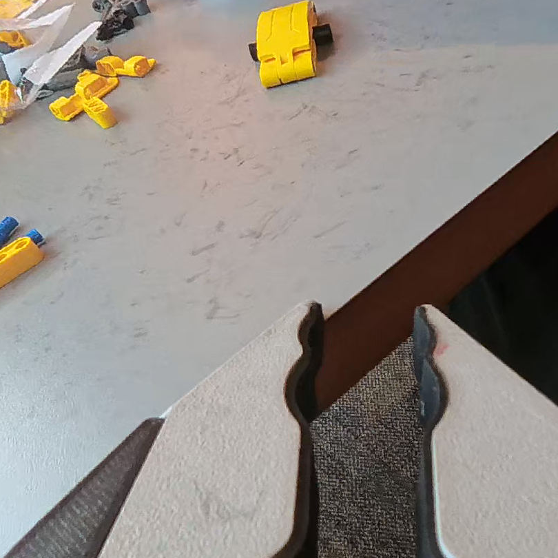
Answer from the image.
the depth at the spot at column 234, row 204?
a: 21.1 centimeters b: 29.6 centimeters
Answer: a
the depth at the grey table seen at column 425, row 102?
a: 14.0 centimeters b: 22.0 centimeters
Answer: b
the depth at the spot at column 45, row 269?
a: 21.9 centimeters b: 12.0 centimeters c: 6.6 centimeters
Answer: a
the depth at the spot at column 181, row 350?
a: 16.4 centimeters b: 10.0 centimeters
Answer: a
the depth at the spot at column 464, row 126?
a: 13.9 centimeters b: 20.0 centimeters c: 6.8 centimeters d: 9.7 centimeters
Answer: b
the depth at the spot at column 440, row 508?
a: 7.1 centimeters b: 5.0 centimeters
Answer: a
